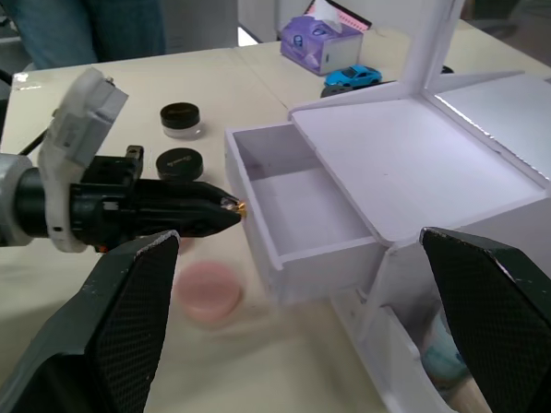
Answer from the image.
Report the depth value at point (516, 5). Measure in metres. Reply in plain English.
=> Along the camera's viewing axis, point (516, 5) is 0.787 metres out.
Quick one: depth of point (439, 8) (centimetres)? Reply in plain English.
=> The estimated depth of point (439, 8) from the camera is 27.7 centimetres.
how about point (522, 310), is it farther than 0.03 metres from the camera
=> yes
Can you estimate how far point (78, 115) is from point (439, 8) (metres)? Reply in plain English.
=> The distance separating point (439, 8) and point (78, 115) is roughly 0.266 metres.
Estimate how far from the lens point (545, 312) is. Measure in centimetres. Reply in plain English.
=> The distance from the camera to point (545, 312) is 6.1 centimetres.
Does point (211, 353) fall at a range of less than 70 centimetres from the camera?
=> yes
